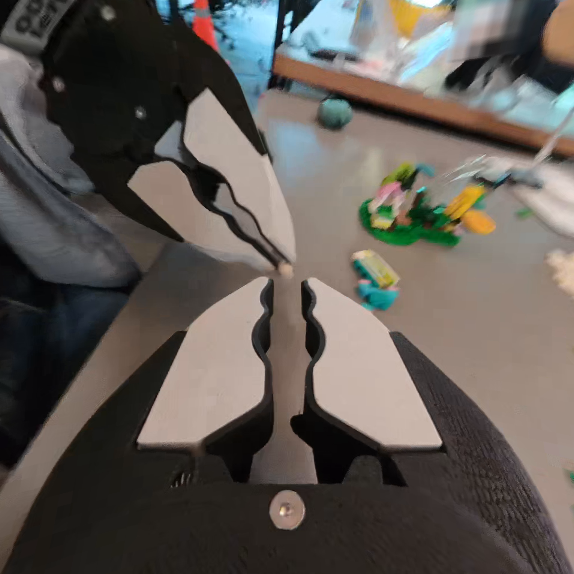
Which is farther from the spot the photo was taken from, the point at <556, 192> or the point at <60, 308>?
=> point at <556, 192>
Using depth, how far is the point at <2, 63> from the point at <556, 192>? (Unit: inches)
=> 25.5
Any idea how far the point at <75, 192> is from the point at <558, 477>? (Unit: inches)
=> 16.3
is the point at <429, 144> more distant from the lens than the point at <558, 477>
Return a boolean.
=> True
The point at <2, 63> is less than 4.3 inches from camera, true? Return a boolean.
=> False
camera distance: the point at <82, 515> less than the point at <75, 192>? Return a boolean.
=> True
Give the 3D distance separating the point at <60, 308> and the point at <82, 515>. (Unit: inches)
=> 12.5
